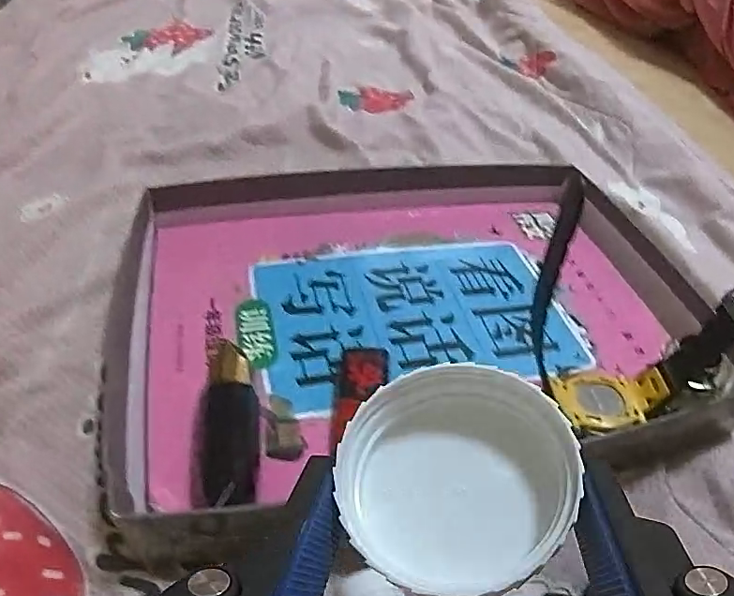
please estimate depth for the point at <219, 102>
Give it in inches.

19.0in

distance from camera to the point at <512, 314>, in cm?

31.5cm

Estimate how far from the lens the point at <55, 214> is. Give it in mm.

352mm

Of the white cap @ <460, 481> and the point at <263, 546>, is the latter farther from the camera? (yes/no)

no

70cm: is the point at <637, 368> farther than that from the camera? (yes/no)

no

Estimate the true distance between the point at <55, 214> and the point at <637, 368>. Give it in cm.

37.7cm

